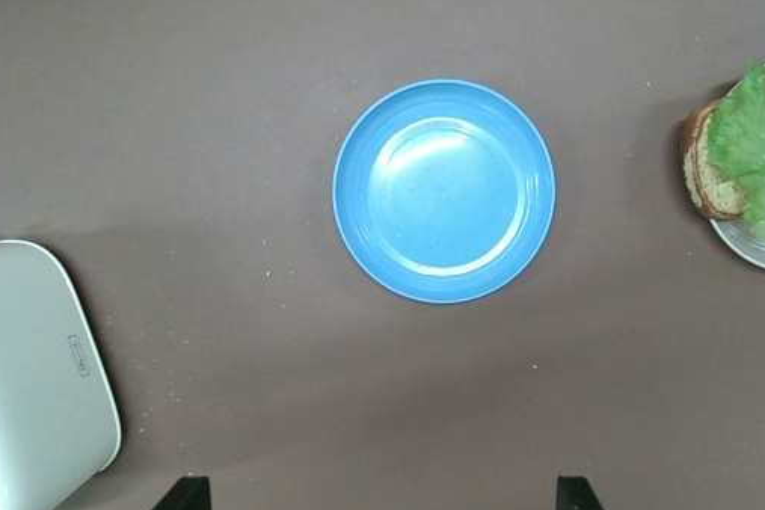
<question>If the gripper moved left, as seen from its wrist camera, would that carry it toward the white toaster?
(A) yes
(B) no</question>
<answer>(A)</answer>
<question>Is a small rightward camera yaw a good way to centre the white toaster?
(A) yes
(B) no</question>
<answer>(B)</answer>
